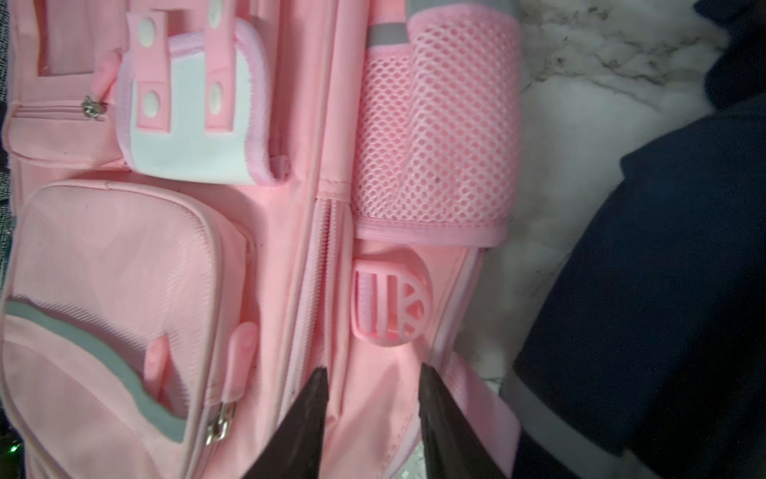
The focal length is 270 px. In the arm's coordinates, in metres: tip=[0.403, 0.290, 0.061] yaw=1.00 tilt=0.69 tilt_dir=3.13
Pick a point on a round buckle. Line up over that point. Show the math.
Round buckle: at (391, 305)
Going straight down, the gripper lands at: (391, 371)
Gap right in the image ≈ 0.002 m
Gap up in the image ≈ 0.025 m
Image right, in the arm's axes = (cos(yaw), sin(yaw)) = (cos(1.00), sin(1.00)) = (0.540, 0.841)
Image up, in the arm's axes = (-sin(yaw), cos(yaw)) = (-0.841, 0.540)
Move = gap right × image right + gap up × image up = 0.002 × (0.540, 0.841) + 0.025 × (-0.841, 0.540) = (-0.020, 0.015) m
New position = tip + move = (0.403, 0.290) + (-0.020, 0.015) = (0.383, 0.305) m
Distance to move = √((-0.020)² + 0.015²) = 0.025 m
Lined up already (within 0.02 m)? 0.025 ≥ 0.02, so no
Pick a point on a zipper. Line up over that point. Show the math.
Zipper: at (322, 248)
Going straight down, the gripper lands at: (391, 371)
Gap right in the image ≈ -0.023 m
Gap up in the image ≈ 0.046 m
Image right, in the arm's axes = (cos(yaw), sin(yaw)) = (cos(1.00), sin(1.00)) = (0.540, 0.841)
Image up, in the arm's axes = (-sin(yaw), cos(yaw)) = (-0.841, 0.540)
Move = gap right × image right + gap up × image up = -0.023 × (0.540, 0.841) + 0.046 × (-0.841, 0.540) = (-0.051, 0.005) m
New position = tip + move = (0.403, 0.290) + (-0.051, 0.005) = (0.352, 0.295) m
Distance to move = √((-0.051)² + 0.005²) = 0.051 m
Lined up already (within 0.02 m)? 0.051 ≥ 0.02, so no
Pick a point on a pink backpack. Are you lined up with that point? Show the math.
Pink backpack: at (124, 257)
Going straight down, the gripper lands at: (391, 371)
Gap right in the image ≈ -0.140 m
Gap up in the image ≈ 0.043 m
Image right, in the arm's axes = (cos(yaw), sin(yaw)) = (cos(1.00), sin(1.00)) = (0.540, 0.841)
Image up, in the arm's axes = (-sin(yaw), cos(yaw)) = (-0.841, 0.540)
Move = gap right × image right + gap up × image up = -0.140 × (0.540, 0.841) + 0.043 × (-0.841, 0.540) = (-0.112, -0.095) m
New position = tip + move = (0.403, 0.290) + (-0.112, -0.095) = (0.291, 0.195) m
Distance to move = √((-0.112)² + (-0.095)²) = 0.147 m
Lined up (within 0.02 m)? 0.147 ≥ 0.02, so no
